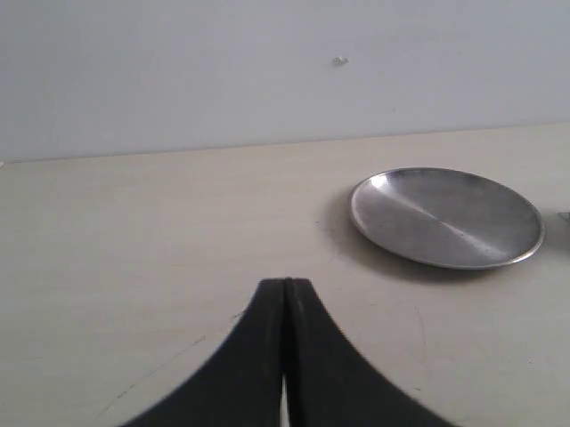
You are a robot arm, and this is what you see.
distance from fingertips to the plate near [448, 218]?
16.7 inches

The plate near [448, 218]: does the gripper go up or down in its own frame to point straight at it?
down

